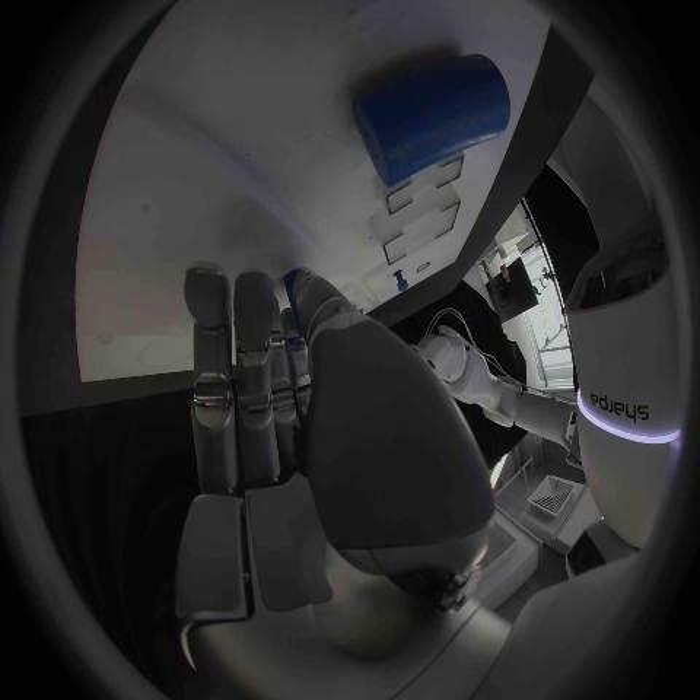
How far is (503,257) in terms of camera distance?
1258 mm

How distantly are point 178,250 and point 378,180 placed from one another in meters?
0.111

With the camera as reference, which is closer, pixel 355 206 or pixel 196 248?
pixel 196 248

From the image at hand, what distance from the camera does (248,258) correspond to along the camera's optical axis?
0.099m

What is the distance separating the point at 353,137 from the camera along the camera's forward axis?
0.071 meters

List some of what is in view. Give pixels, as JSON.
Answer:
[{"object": "large blue cylinder", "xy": [432, 115]}]

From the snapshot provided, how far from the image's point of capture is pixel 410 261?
22.2 cm

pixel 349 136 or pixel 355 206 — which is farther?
pixel 355 206

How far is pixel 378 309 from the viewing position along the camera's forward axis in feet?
1.330

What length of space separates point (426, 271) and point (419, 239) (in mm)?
165

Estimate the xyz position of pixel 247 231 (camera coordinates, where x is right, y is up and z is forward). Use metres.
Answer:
(-0.047, 0.046, 0.083)

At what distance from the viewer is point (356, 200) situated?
0.361 ft

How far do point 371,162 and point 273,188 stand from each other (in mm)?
53

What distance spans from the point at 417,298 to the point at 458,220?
0.325 meters

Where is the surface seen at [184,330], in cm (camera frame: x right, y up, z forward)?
(-12.3, 1.2, 12.2)

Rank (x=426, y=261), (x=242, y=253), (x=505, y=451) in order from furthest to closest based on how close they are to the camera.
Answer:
(x=505, y=451) > (x=426, y=261) > (x=242, y=253)

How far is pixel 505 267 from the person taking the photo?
1306mm

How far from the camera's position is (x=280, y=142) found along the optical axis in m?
0.060
